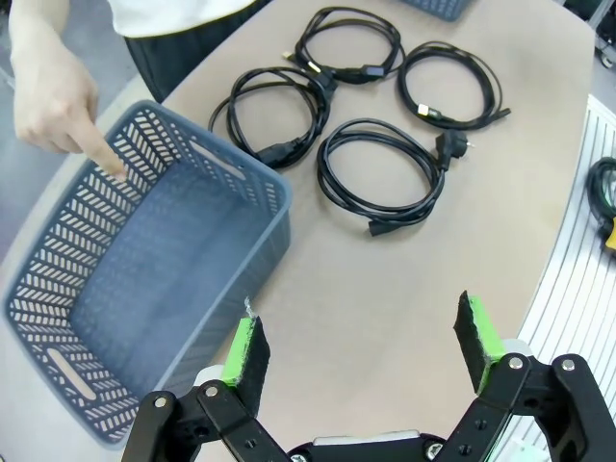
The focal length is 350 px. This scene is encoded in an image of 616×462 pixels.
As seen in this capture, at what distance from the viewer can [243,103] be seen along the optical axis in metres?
0.480

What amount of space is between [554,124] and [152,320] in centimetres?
66.7

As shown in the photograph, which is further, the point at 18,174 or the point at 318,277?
the point at 18,174

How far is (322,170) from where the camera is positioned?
1.375 ft

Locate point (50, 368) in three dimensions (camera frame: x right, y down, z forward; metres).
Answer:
(-0.271, 0.138, 0.275)

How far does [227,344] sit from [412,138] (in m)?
0.356

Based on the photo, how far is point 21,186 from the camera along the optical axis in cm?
156.2

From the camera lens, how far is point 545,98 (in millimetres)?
468

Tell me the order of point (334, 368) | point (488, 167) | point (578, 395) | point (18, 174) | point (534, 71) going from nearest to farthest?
point (578, 395), point (334, 368), point (488, 167), point (534, 71), point (18, 174)

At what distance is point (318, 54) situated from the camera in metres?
0.501

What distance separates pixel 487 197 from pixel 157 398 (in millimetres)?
448

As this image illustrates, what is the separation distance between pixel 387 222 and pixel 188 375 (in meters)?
0.272

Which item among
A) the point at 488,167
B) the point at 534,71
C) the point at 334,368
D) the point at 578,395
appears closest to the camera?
the point at 578,395

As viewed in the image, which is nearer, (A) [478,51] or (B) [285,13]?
(A) [478,51]

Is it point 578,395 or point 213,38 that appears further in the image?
point 213,38

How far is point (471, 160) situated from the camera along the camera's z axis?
17.30 inches

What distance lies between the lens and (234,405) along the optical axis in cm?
8.8

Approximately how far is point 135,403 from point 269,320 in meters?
0.198

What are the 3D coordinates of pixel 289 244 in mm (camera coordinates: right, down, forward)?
(-23, 10, 408)

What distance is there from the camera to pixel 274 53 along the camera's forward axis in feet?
1.660

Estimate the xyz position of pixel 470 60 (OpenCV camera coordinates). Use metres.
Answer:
(0.261, -0.286, 0.474)

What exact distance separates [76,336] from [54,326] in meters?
0.036

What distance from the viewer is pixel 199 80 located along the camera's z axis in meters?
0.498
